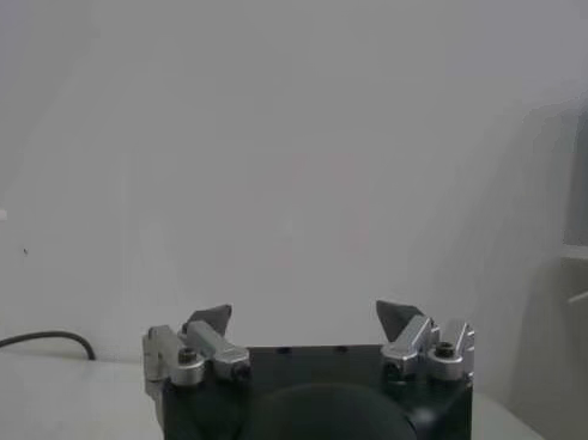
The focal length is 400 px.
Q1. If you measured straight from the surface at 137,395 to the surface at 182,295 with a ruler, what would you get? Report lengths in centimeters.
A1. 13.1

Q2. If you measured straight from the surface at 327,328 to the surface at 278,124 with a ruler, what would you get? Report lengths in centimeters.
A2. 28.3

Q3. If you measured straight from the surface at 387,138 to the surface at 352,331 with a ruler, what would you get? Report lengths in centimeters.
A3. 27.3

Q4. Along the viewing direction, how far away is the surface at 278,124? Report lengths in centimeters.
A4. 52.6

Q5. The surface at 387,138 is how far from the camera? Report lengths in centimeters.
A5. 55.0

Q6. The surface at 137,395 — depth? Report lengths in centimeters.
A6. 42.1

